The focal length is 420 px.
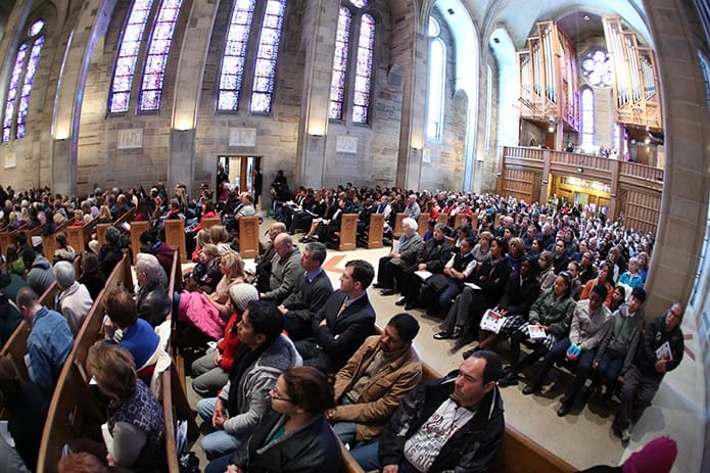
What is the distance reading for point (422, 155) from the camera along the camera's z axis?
17188 mm

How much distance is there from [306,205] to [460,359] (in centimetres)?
733

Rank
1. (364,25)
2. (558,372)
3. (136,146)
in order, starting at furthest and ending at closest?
(364,25), (136,146), (558,372)

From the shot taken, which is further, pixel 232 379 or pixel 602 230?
pixel 602 230

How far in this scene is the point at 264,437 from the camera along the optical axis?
2043 mm

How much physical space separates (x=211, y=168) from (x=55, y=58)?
5.49 metres

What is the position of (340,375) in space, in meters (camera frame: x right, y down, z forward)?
(-0.10, 0.98, 2.92)

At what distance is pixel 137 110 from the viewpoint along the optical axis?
13.8m

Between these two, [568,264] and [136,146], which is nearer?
[568,264]

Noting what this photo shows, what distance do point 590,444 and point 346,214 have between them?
21.6 feet

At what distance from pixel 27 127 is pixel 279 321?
16.5 meters

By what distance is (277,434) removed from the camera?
2.04 meters

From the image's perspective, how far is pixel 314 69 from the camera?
1400cm

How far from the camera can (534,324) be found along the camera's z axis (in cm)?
435

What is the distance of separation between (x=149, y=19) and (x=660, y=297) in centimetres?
1578

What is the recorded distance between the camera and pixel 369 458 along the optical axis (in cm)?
240

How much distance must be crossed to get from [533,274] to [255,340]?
342 cm

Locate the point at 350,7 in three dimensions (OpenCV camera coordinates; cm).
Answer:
(-16, -919, 1669)

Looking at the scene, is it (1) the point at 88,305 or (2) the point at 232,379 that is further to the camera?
(1) the point at 88,305

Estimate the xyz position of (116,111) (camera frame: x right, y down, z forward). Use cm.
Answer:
(-789, -413, 1377)

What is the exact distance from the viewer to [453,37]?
19984 mm

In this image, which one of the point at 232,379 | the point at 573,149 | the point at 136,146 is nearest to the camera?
the point at 232,379

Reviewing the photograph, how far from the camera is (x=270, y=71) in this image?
50.4 ft
